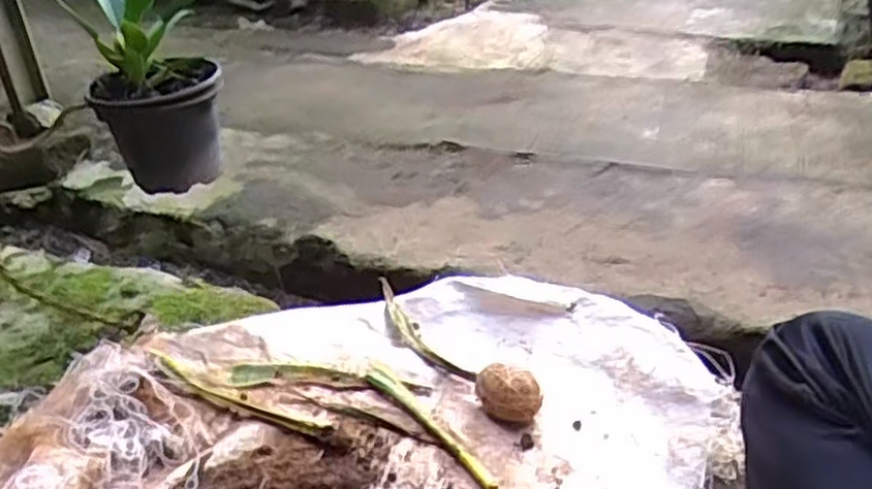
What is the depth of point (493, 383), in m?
0.91
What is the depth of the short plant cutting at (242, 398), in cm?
87.2
